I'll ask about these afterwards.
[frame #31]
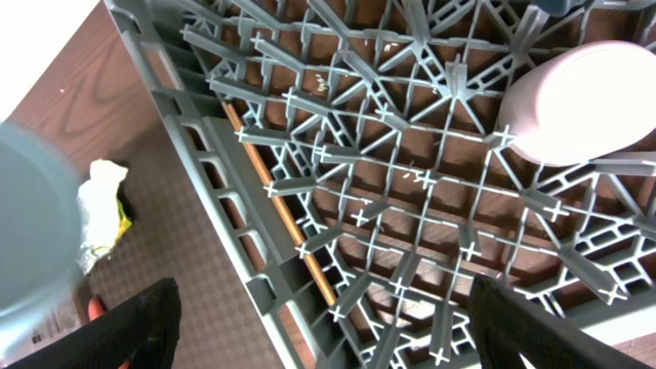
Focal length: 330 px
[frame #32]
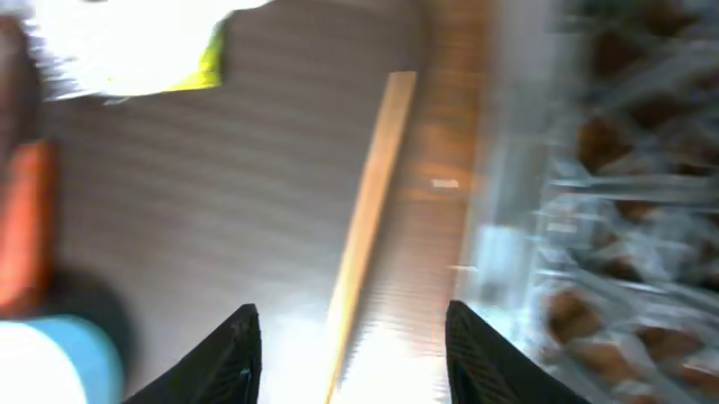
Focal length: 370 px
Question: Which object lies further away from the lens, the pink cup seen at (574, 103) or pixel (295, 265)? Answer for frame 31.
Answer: pixel (295, 265)

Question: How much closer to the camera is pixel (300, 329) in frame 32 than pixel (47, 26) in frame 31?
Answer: 19.2 cm

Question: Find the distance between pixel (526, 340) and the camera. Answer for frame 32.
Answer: around 22.8 cm

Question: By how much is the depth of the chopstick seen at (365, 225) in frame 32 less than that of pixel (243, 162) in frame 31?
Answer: 8.5 cm

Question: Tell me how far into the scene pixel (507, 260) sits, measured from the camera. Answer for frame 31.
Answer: around 27.2 cm

